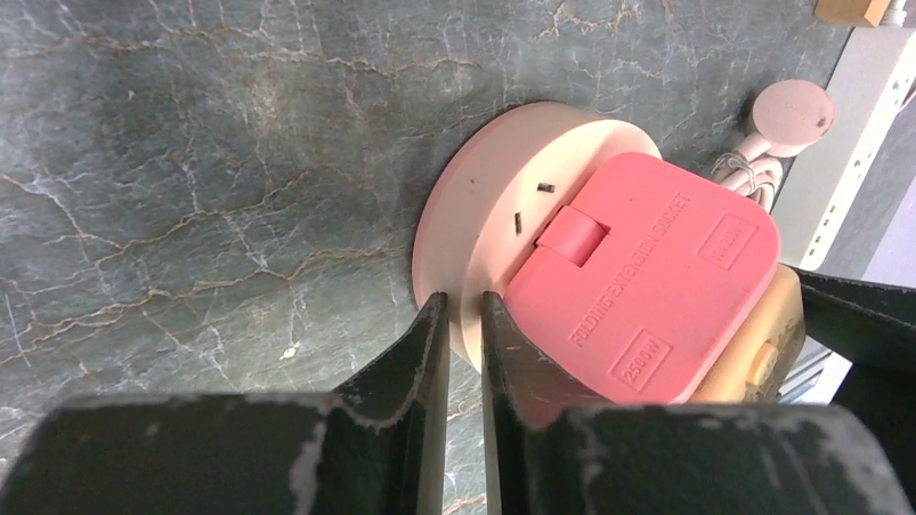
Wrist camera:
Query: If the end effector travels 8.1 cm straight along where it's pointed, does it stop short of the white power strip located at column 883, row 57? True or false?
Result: True
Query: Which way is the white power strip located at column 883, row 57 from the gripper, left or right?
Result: Right
